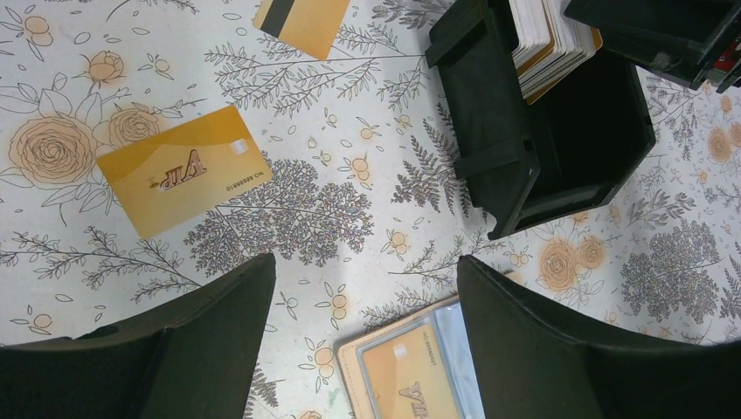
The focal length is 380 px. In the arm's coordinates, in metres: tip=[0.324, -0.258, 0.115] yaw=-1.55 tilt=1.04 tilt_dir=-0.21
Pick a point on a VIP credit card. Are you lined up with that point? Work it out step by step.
VIP credit card: pixel (405, 368)
Spot straight below the gripper: (310, 259)
Gap right in the picture ≈ 0.065 m
Gap up in the picture ≈ -0.075 m
Picture right, in the arm's axes = (cos(yaw), sin(yaw)) = (cos(-1.55), sin(-1.55)) = (0.021, -1.000)
Picture up, in the arm's axes = (-sin(yaw), cos(yaw)) = (1.000, 0.021)
Move = gap right * picture right + gap up * picture up = 0.065 * (0.021, -1.000) + (-0.075) * (1.000, 0.021) = (-0.074, -0.067) m
Target = tip + move = (0.324, -0.258) + (-0.074, -0.067) = (0.250, -0.325) m
Distance to move = sqrt((-0.074)^2 + (-0.067)^2) = 0.100 m
Lined up (within 0.02 m)? 0.100 >= 0.02, so no
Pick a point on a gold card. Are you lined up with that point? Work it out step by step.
Gold card: pixel (197, 165)
Spot straight below the gripper: (310, 259)
Gap right in the picture ≈ -0.072 m
Gap up in the picture ≈ 0.058 m
Picture right, in the arm's axes = (cos(yaw), sin(yaw)) = (cos(-1.55), sin(-1.55)) = (0.021, -1.000)
Picture up, in the arm's axes = (-sin(yaw), cos(yaw)) = (1.000, 0.021)
Move = gap right * picture right + gap up * picture up = -0.072 * (0.021, -1.000) + 0.058 * (1.000, 0.021) = (0.056, 0.073) m
Target = tip + move = (0.324, -0.258) + (0.056, 0.073) = (0.380, -0.185) m
Distance to move = sqrt(0.056^2 + 0.073^2) = 0.092 m
Lined up (within 0.02 m)? 0.092 >= 0.02, so no
